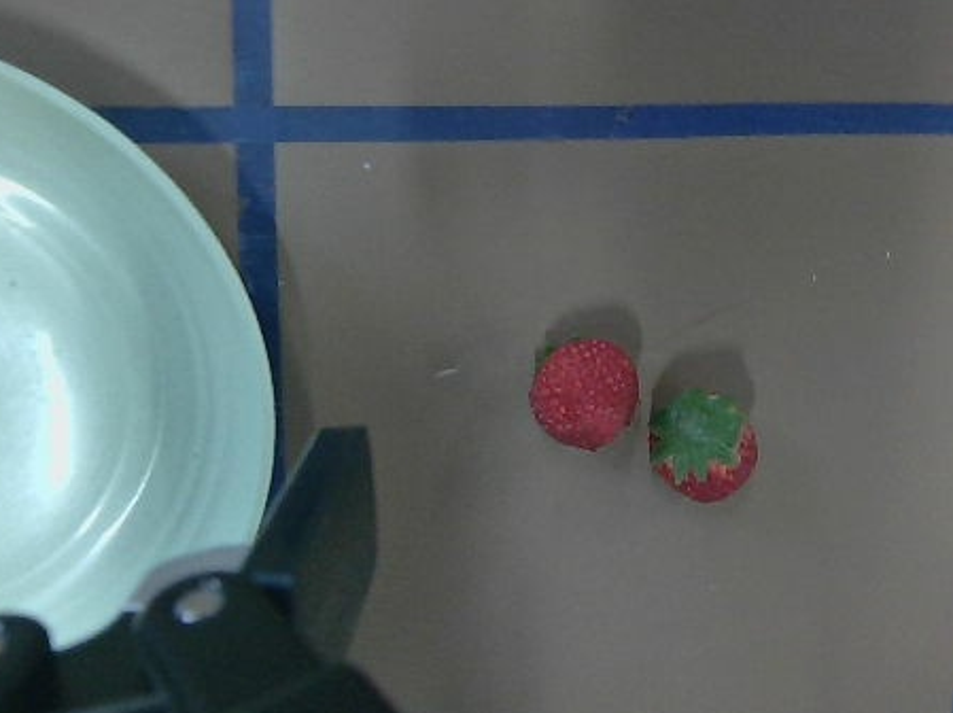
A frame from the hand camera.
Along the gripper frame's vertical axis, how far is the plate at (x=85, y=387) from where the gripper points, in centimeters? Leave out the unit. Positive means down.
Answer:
2.7
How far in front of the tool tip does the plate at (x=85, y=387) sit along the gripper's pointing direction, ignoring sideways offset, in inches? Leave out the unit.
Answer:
3.7
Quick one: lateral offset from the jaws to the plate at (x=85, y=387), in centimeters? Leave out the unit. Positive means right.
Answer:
-14.8
